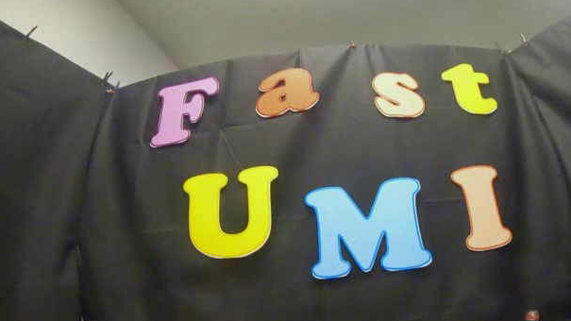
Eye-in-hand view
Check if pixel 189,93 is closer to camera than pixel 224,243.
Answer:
No.
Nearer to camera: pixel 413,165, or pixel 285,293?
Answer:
Pixel 285,293.
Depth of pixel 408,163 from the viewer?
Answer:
90.4 centimetres.
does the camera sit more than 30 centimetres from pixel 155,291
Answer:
Yes.
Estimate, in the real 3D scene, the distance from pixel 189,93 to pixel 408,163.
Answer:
90.4 centimetres.
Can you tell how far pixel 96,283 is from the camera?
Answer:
84.5 centimetres.
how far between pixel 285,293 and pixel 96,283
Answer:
69.8 centimetres.
